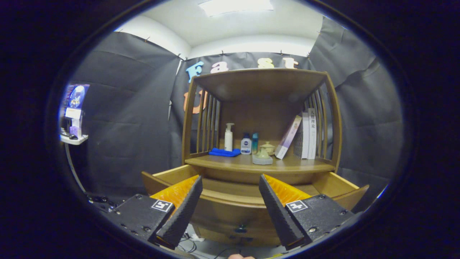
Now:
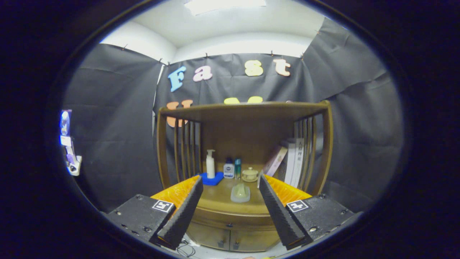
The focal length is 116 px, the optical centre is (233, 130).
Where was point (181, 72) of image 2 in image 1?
[199, 66]
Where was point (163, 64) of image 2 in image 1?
[181, 59]
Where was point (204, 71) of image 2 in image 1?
[221, 66]
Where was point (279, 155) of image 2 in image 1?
[294, 123]
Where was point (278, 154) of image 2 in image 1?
[294, 122]
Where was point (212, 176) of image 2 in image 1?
[230, 149]
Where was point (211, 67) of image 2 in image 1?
[227, 62]
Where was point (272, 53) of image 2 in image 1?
[281, 52]
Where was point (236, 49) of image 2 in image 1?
[249, 49]
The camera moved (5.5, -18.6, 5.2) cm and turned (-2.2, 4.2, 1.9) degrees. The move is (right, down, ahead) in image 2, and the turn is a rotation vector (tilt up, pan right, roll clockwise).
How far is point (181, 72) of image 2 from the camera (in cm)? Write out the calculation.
Same point in image 1: (199, 66)
Lens distortion: too large to triangulate
Depth ~ 112.5 cm
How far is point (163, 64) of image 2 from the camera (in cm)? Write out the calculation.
Same point in image 1: (181, 59)
Lens distortion: too large to triangulate
Depth ~ 114.0 cm
